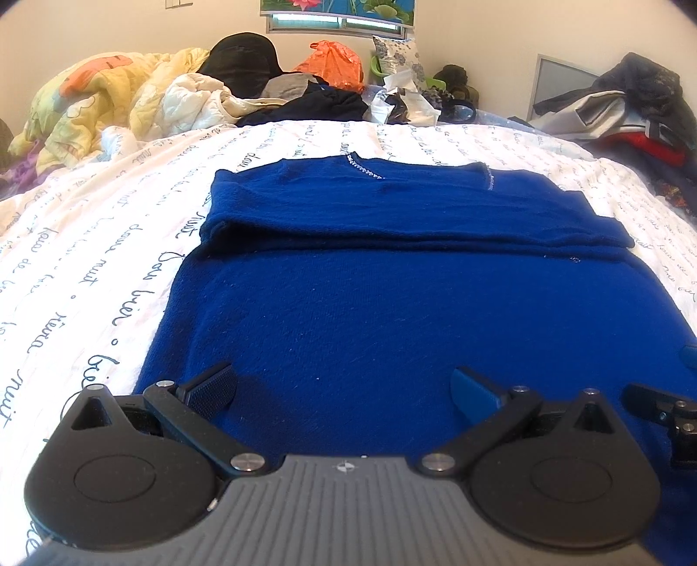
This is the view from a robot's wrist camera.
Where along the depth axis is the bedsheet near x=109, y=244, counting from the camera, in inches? Roughly 9.6 in.
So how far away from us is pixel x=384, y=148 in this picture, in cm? Its depth is about 46.3 cm.
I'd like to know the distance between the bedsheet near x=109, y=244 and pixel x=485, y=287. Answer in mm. Roughly 318 mm in a straight line.
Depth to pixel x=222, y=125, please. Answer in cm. Maybe 58.4 cm.
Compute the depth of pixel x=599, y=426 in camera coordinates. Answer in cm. Pixel x=599, y=426 sits about 6.7 cm away.
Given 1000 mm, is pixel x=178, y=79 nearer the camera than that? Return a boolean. true
